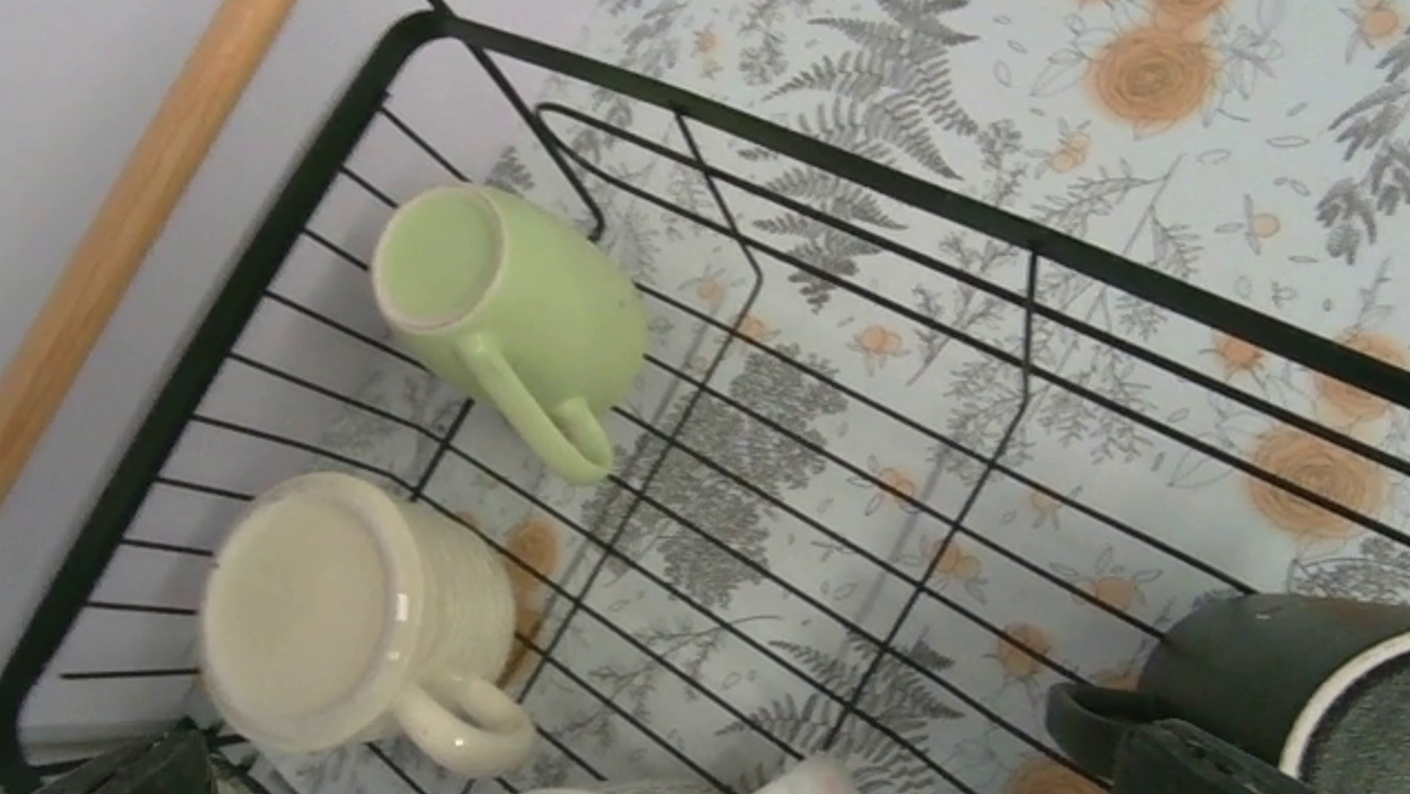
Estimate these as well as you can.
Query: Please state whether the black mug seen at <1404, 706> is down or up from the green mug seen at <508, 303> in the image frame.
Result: Down.
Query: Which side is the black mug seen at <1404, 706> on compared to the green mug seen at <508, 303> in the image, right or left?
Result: Right.
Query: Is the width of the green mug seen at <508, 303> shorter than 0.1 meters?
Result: Yes.
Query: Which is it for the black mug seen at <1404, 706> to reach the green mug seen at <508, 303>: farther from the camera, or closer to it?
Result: Farther.
